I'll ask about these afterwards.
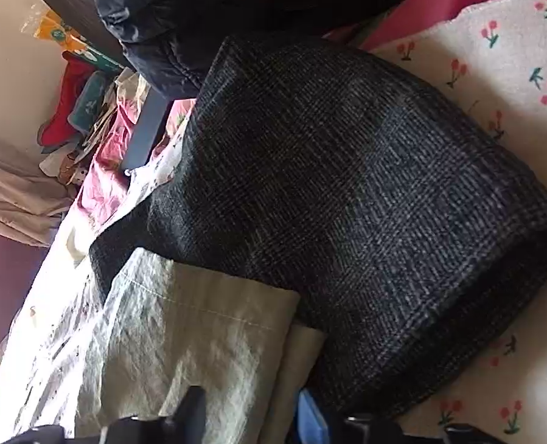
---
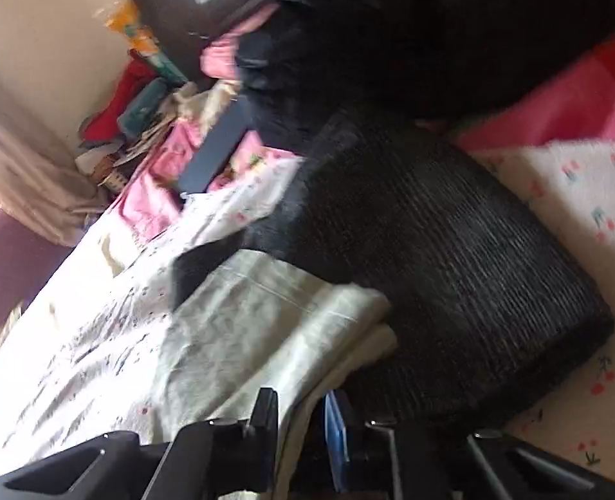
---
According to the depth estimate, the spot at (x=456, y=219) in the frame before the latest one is five inches from the camera.
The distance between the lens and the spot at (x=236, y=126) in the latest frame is thirty-one inches.
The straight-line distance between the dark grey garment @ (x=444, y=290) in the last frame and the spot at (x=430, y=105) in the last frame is seven inches.
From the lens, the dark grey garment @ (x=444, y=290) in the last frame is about nine inches away.
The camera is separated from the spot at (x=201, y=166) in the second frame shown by thirty-one inches.
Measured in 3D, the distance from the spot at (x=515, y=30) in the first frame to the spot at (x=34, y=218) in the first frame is eighty-four inches.
